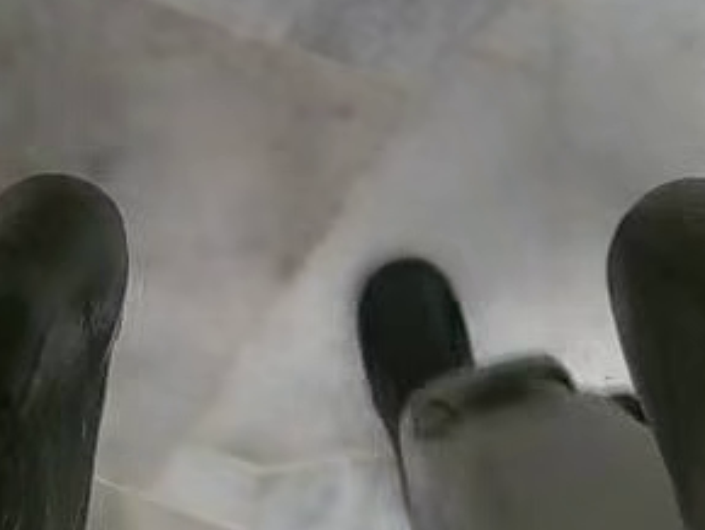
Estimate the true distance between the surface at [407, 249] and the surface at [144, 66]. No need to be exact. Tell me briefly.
About 21cm, straight-line.
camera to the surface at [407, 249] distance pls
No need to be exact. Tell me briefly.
64cm from the camera.
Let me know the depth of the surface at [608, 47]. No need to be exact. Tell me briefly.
Around 63cm.
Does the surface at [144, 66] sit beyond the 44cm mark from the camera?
yep
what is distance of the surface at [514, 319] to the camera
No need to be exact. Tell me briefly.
Estimated at 65cm.
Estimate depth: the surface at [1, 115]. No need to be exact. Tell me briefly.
Around 61cm.
